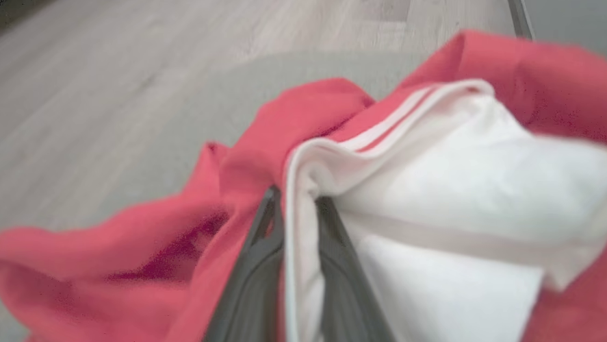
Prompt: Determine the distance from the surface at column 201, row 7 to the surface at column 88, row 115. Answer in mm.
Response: 597 millimetres

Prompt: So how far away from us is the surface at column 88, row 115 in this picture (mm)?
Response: 862 millimetres

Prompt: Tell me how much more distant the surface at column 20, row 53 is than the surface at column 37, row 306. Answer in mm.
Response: 1021 millimetres

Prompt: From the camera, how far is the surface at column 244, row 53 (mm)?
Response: 970 millimetres

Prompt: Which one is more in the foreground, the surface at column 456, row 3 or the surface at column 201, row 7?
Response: the surface at column 456, row 3

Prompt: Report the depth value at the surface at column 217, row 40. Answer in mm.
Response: 1039 millimetres

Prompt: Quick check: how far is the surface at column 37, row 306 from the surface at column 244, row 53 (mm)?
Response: 944 millimetres

